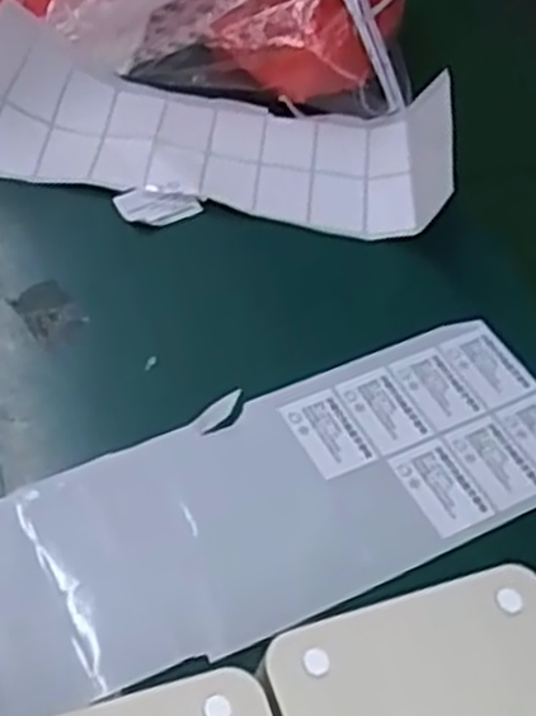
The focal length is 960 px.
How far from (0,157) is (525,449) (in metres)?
0.299

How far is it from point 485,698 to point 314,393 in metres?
0.158

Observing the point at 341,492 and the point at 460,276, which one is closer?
the point at 341,492

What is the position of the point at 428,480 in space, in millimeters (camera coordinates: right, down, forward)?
(68, 51, 425)

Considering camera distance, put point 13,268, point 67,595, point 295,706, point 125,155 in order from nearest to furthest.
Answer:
point 295,706, point 67,595, point 13,268, point 125,155

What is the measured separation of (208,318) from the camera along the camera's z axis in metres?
0.454

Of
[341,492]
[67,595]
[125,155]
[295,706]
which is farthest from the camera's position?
[125,155]

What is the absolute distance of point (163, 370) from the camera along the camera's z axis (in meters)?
0.435

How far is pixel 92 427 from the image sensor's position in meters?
0.411

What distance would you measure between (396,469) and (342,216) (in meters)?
0.150

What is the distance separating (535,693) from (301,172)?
297 mm

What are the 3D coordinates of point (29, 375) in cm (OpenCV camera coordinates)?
(-10.7, 0.8, 42.6)

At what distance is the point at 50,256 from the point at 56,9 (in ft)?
0.491

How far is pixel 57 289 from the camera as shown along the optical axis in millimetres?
451

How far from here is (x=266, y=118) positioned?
1.790ft

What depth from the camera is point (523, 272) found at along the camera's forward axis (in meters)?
0.513

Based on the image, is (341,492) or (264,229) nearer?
(341,492)

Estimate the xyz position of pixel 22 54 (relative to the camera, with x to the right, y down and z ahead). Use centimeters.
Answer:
(-13.3, -16.5, 49.9)

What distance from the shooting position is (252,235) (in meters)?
0.495

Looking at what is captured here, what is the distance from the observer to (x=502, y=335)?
481mm

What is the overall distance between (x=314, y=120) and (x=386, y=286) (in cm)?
12.6

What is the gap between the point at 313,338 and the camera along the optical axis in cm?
45.7

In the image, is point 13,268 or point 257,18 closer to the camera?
point 13,268
